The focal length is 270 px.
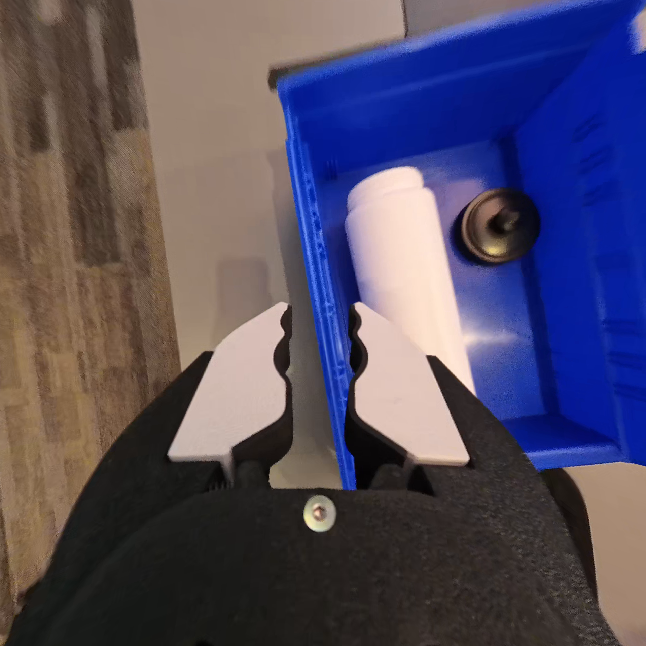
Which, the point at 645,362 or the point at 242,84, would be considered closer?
the point at 645,362

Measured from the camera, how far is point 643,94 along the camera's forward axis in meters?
0.16

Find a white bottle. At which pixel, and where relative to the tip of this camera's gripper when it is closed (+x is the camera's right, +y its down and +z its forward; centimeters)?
(395, 251), offset (5.3, -4.3, 4.9)

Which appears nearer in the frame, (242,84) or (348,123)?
(348,123)

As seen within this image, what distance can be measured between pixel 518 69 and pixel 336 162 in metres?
0.14

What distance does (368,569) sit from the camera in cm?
4.3

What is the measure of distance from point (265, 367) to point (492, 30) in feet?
0.75

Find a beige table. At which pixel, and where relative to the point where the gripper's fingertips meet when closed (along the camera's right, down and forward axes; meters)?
(216, 175), offset (-0.109, -0.146, 0.137)

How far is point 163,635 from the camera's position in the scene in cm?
3.7

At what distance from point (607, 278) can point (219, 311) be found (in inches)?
12.78

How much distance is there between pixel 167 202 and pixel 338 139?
19.1 centimetres

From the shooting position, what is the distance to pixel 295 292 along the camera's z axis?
0.907 ft

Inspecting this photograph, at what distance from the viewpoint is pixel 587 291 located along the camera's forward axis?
0.21 metres

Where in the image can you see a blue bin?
(314, 223)

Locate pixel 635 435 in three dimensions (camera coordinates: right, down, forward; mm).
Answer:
(220, 79, 191)

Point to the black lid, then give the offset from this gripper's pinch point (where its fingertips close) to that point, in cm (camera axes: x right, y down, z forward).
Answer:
(500,229), offset (15.0, -7.1, 8.4)

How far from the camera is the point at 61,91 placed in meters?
1.10

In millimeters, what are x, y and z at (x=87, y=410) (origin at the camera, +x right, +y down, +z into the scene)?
(-972, 363, 1118)

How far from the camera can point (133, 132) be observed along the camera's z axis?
1.07 m

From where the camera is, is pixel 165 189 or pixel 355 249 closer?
pixel 355 249

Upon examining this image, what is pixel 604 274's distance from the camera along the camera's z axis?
192mm
